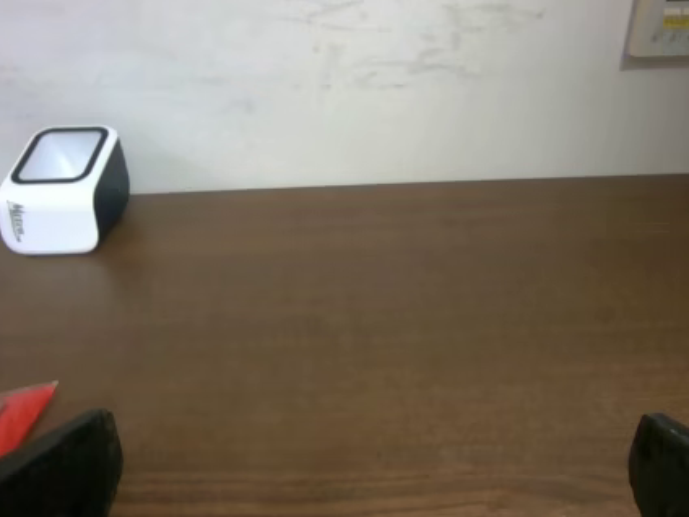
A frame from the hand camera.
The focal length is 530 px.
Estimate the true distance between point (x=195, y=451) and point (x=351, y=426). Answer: roughly 90mm
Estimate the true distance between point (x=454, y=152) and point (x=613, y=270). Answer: roughly 242mm
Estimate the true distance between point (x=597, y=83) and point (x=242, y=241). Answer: roughly 436mm
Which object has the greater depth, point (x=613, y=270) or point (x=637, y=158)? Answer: point (x=637, y=158)
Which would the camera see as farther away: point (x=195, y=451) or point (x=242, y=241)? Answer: point (x=242, y=241)
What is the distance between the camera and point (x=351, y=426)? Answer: roughly 318mm
